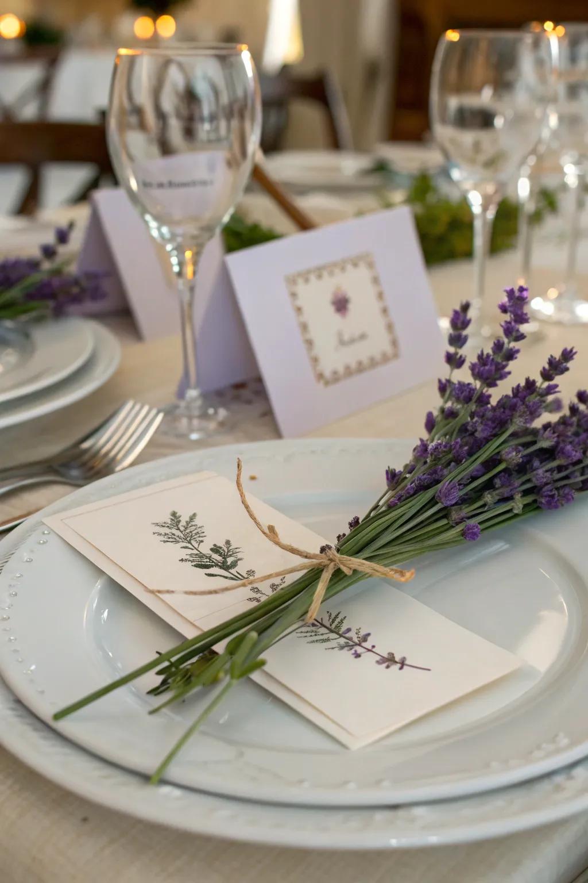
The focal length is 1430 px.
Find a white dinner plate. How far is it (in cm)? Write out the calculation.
Position in the image: (322, 169)
Endpoints: (265, 165), (376, 176)
Span in pixels = √((376 − 265)² + (176 − 165)²) = 112 px
True span ≈ 11.5 cm
Distance = focal length × true span ÷ span in pixels = 1430 × 11.5 ÷ 112 = 146.8 cm
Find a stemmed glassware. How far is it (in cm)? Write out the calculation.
Position in the image: (184, 171)
Endpoints: (182, 46), (189, 438)
Span in pixels = √((189 − 182)² + (438 − 46)²) = 392 px
True span ≈ 18.3 cm
Distance = focal length × true span ÷ span in pixels = 1430 × 18.3 ÷ 392 = 66.8 cm
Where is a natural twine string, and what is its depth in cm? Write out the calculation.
Position in the image: (311, 563)
Endpoints: (150, 589), (412, 571)
Span in pixels = √((412 − 150)² + (589 − 571)²) = 263 px
True span ≈ 9.0 cm
Distance = focal length × true span ÷ span in pixels = 1430 × 9.0 ÷ 263 = 48.9 cm
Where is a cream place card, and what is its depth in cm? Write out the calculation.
Position in the image: (317, 660)
Endpoints: (57, 515), (490, 688)
Span in pixels = √((490 − 57)² + (688 − 515)²) = 466 px
True span ≈ 16.1 cm
Distance = focal length × true span ÷ span in pixels = 1430 × 16.1 ÷ 466 = 49.4 cm
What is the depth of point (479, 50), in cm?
82.2
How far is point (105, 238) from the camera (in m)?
0.865
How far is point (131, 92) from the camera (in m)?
0.660
